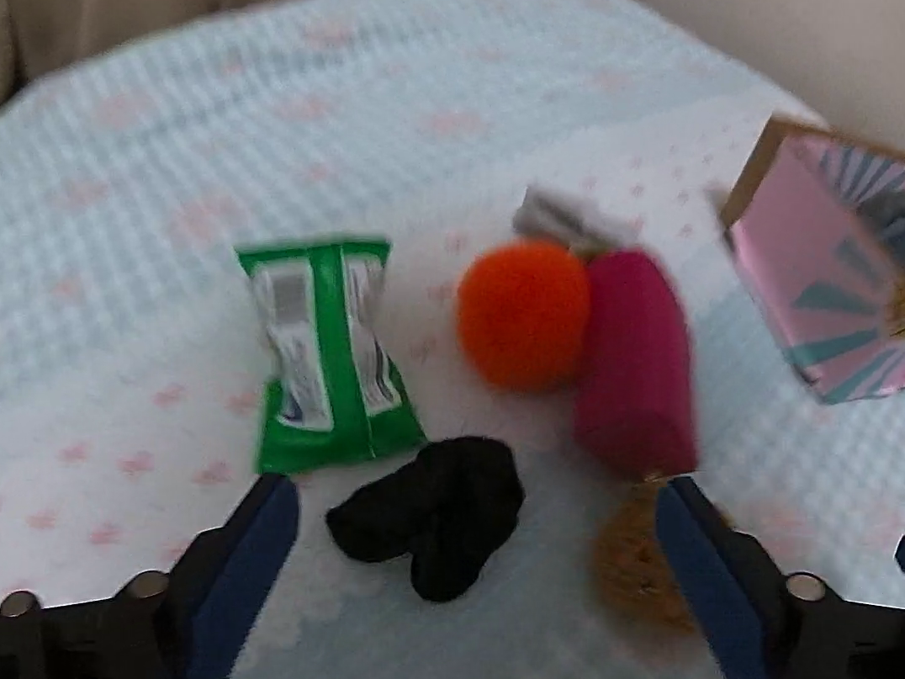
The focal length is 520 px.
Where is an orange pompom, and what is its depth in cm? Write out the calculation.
Position in the image: (526, 316)
Opposite edges: (523, 238), (523, 393)
Apparent size = 393 − 238 = 155 px
Real size ≈ 7.5 cm
Distance = focal length × real size ÷ apparent size = 520 × 7.5 ÷ 155 = 25.2 cm
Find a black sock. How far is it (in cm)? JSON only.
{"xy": [433, 527], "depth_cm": 18.7}
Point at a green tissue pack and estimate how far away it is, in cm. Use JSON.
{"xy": [328, 354], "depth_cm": 20.9}
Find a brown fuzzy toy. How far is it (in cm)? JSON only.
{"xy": [635, 560], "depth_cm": 18.3}
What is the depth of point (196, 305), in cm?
25.0
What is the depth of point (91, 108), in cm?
30.7
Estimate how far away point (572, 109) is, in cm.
45.3
